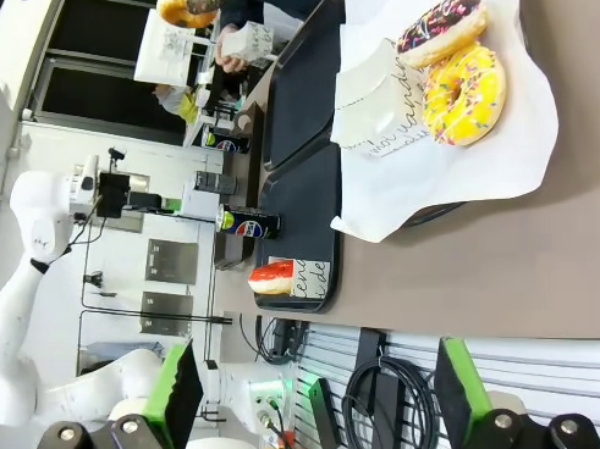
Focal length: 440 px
depth of point (414,210): 0.392 meters
distance from point (414,210) to point (563,177): 0.142 meters
point (563,177) camera distance: 0.284 meters
measured distance point (271,327) to point (370,104): 0.738 meters
